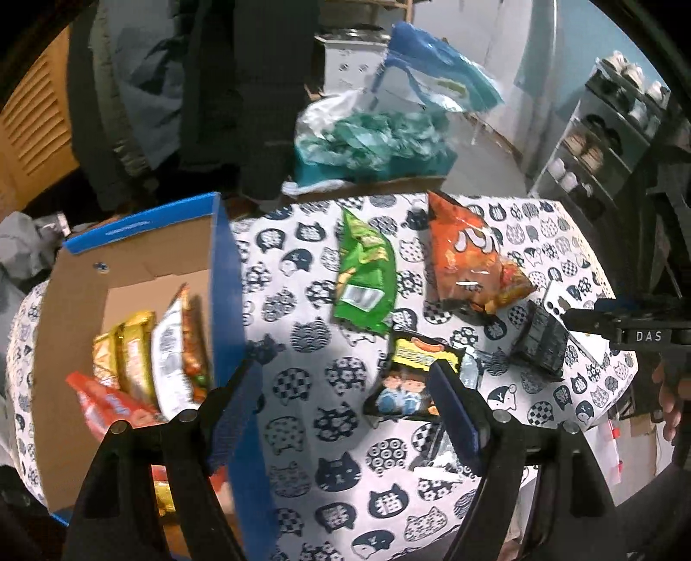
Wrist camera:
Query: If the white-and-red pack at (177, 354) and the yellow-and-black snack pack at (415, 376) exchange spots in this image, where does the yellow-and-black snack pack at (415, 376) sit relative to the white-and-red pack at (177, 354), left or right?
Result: Left.
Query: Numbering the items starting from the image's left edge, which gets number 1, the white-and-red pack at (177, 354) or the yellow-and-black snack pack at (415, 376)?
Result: The white-and-red pack.
